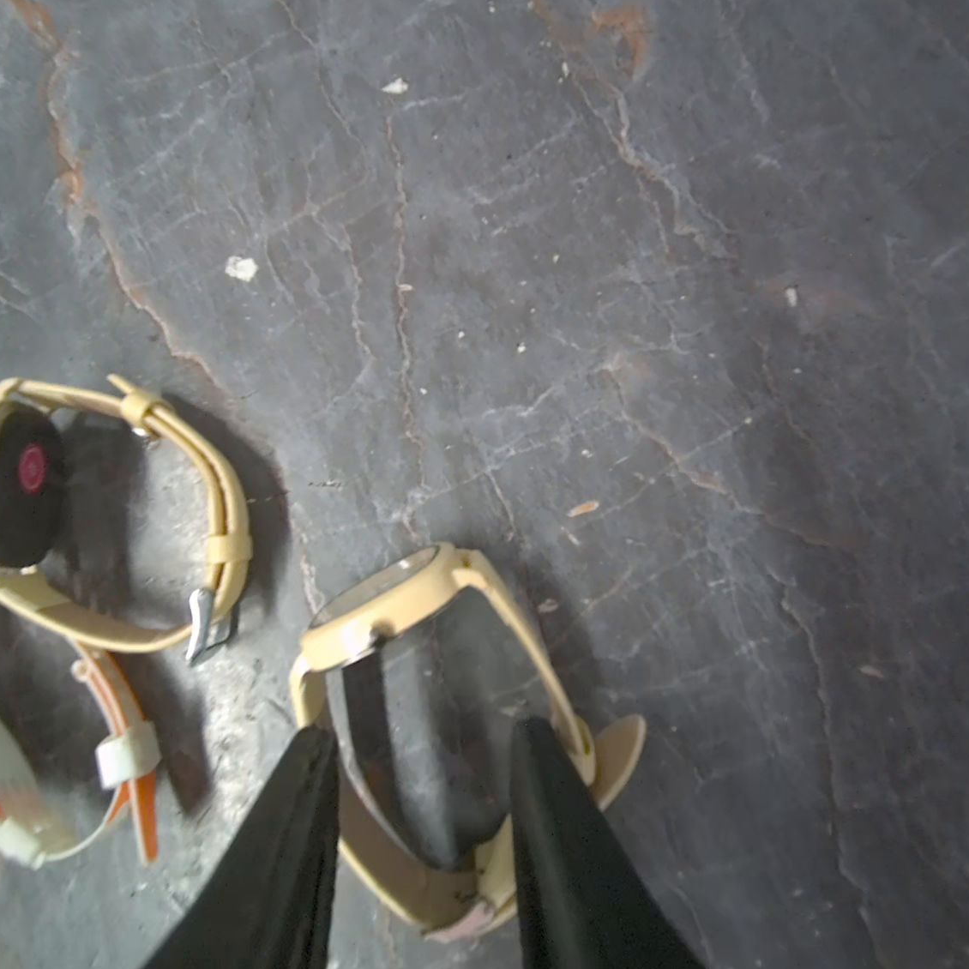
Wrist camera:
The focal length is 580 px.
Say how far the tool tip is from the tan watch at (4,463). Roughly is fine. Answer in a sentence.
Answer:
The straight-line distance between the gripper tips and the tan watch at (4,463) is 4 inches.
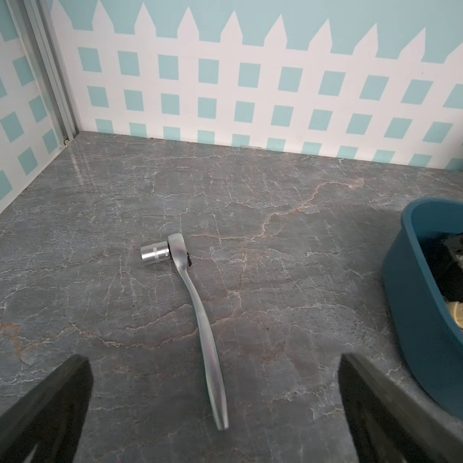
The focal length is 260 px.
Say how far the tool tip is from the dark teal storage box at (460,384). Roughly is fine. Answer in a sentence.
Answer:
The straight-line distance between the gripper tips and the dark teal storage box is 7 inches.
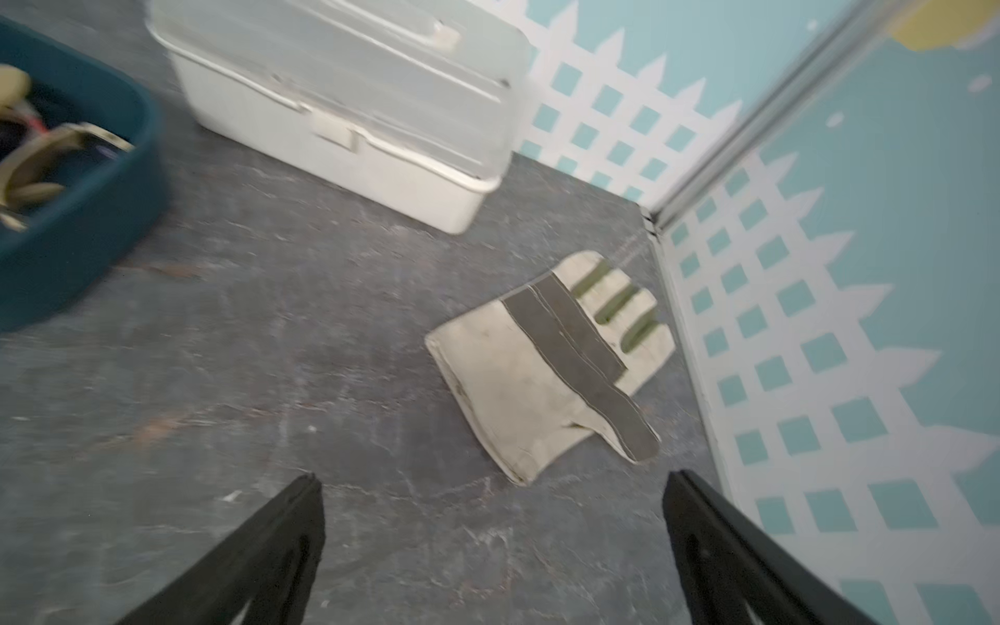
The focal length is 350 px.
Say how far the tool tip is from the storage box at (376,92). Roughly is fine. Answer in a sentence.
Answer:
The straight-line distance between the gripper tips and the storage box at (376,92) is 10 inches.
